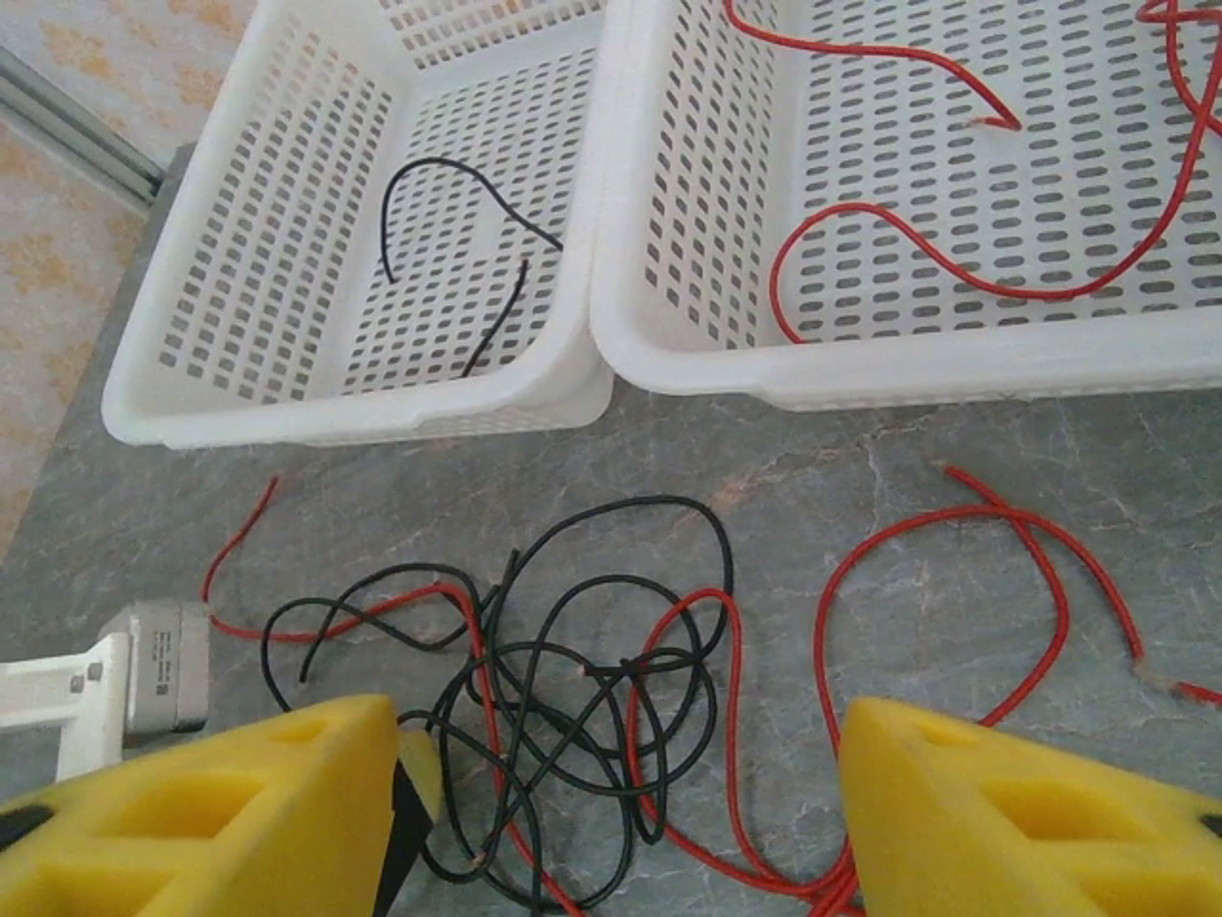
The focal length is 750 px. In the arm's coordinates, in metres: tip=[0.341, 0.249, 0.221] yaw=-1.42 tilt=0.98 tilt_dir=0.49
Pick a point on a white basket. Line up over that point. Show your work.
White basket: at (745, 134)
Going straight down, the gripper lands at: (877, 780)
Error right in the image ≈ -0.013 m
Error up in the image ≈ 0.269 m
Image right, in the arm's axes = (cos(yaw), sin(yaw)) = (cos(-1.42), sin(-1.42)) = (0.150, -0.989)
Image up, in the arm's axes = (-sin(yaw), cos(yaw)) = (0.989, 0.150)
Move = error right × image right + error up × image up = -0.013 × (0.150, -0.989) + 0.269 × (0.989, 0.150) = (0.264, 0.053) m
New position = tip + move = (0.341, 0.249) + (0.264, 0.053) = (0.605, 0.302) m
Distance to move = √(0.264² + 0.053²) = 0.269 m
Lined up before moving (within 0.02 m)? 0.269 ≥ 0.02, so no
